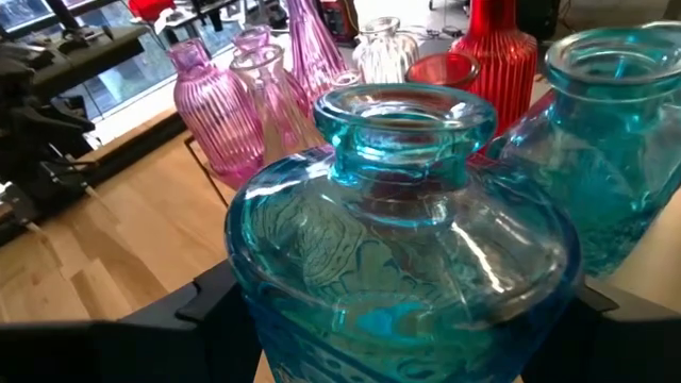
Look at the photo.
Prompt: Estimate how far from the lens the squat teal vase seen at (404, 234) is. Roughly is fine.
Response: 67 millimetres

Prompt: Is the point at (31, 247) set back farther from the camera than the point at (134, 87)?
Response: no

Prompt: Measure the straight-line distance from the point at (572, 73) to the squat teal vase seen at (404, 234). Roughly is fine.
Response: 101 millimetres

Prompt: What's the distance to the point at (511, 16) from the camera position? Roughly is fine.
Response: 218 millimetres

Prompt: Looking at this photo, what's the depth of the point at (480, 229)? Roughly is fine.
Response: 68 millimetres

Prompt: Camera-to-point at (145, 150) range? Roughly is fine.
Response: 759 millimetres

